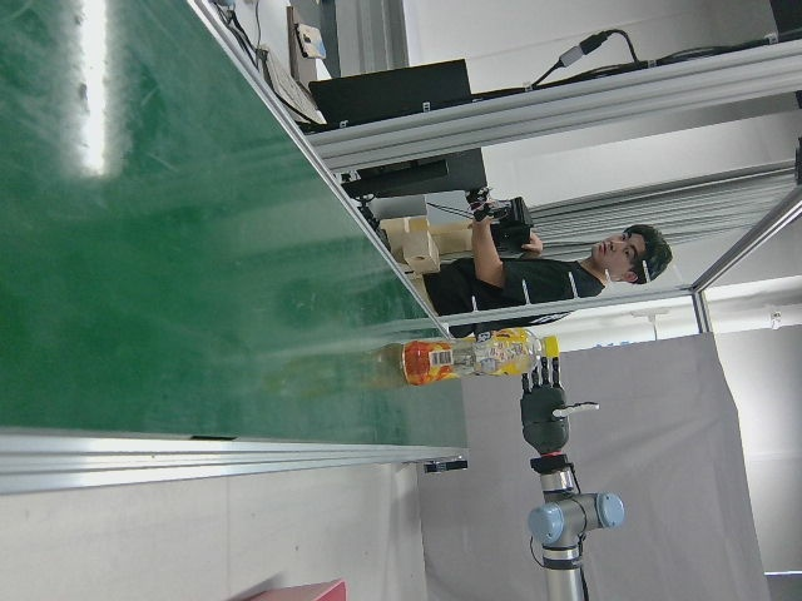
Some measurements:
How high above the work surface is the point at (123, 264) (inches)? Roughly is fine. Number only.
0
